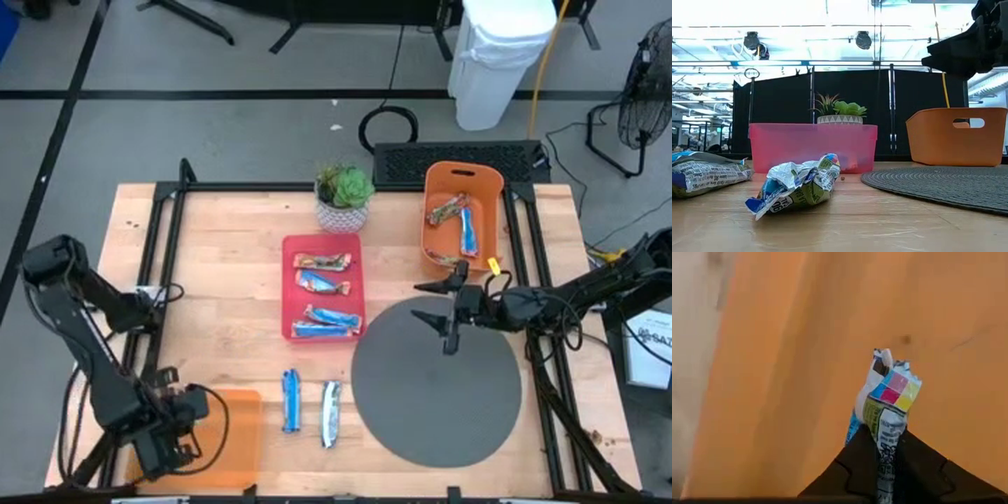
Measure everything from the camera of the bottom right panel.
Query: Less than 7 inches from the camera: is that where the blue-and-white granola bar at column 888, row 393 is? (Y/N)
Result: Y.
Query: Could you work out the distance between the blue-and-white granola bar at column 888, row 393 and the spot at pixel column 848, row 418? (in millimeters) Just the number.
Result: 84
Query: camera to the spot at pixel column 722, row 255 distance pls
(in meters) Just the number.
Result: 0.157
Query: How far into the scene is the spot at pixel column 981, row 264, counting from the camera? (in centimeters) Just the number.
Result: 15.4
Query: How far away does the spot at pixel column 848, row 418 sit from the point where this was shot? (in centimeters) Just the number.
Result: 17.4
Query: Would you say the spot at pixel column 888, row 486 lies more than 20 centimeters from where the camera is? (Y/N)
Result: N.
